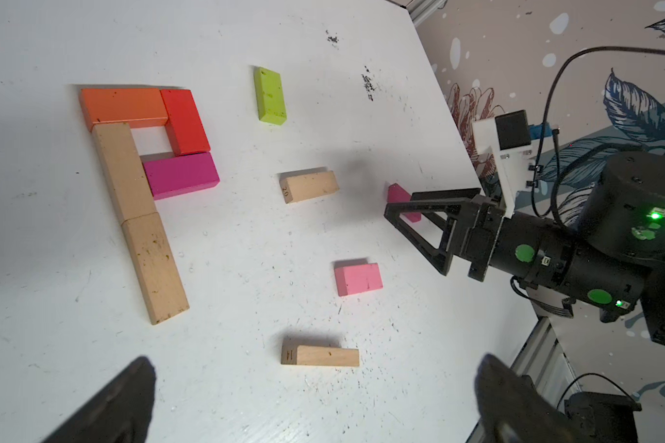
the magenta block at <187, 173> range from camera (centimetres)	28.6
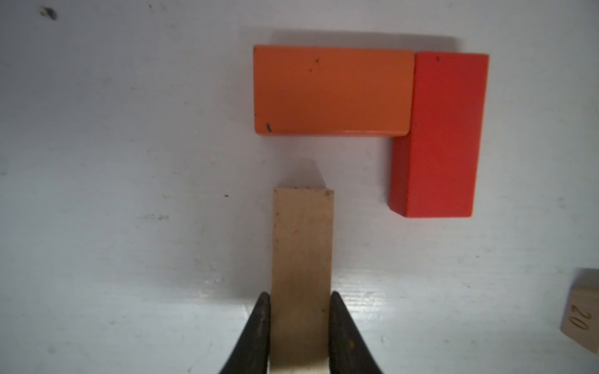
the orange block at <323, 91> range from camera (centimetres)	7.8
